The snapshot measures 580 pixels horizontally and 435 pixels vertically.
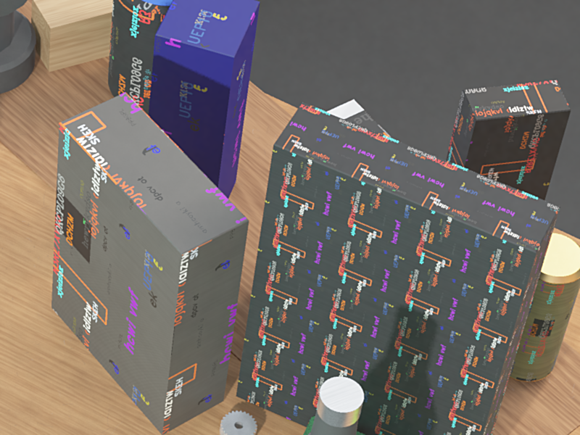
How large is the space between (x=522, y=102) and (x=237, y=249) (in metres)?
0.302

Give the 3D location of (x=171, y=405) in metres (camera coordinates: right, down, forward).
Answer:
(-0.093, 0.147, 1.690)

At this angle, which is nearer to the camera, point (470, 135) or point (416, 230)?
point (416, 230)

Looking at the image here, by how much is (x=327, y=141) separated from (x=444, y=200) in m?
0.095

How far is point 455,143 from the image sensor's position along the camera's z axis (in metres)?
1.793

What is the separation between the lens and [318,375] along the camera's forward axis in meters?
1.679

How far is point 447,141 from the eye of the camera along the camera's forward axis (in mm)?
3116

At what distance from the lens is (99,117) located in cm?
163.2

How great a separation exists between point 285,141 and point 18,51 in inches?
18.78

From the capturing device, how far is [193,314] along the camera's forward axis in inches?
63.67

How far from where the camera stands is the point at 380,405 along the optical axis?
1.671 metres

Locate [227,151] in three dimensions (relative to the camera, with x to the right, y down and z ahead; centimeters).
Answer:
(-5.2, -5.5, 180.1)

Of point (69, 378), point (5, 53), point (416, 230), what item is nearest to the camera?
point (416, 230)

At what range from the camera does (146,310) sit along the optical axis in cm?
163.9

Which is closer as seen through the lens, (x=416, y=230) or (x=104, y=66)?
(x=416, y=230)

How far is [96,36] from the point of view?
6.438 feet

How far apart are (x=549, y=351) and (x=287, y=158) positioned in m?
0.346

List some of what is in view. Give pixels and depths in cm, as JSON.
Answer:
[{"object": "block", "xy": [71, 31], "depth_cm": 194.2}, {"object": "box", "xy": [388, 281], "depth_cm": 157.0}]
